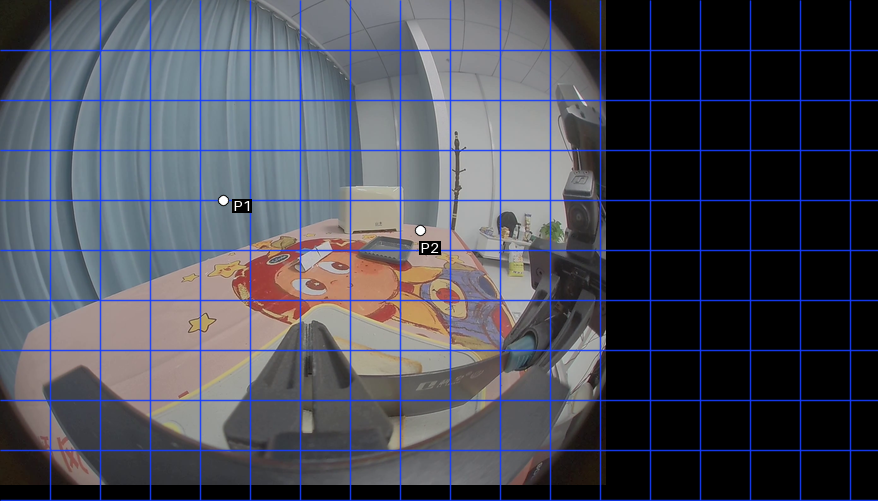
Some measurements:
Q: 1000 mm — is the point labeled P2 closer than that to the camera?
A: Yep.
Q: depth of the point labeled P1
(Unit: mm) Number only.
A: 902
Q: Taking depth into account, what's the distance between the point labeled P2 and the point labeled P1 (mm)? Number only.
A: 1000
